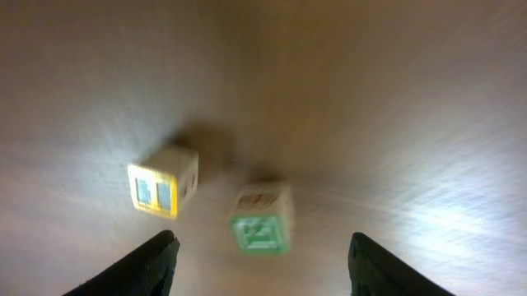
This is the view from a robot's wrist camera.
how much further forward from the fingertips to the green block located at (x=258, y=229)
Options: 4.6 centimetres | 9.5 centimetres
4.6 centimetres
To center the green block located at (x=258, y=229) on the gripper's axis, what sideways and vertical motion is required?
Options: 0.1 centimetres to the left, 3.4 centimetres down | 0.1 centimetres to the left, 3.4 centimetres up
0.1 centimetres to the left, 3.4 centimetres down
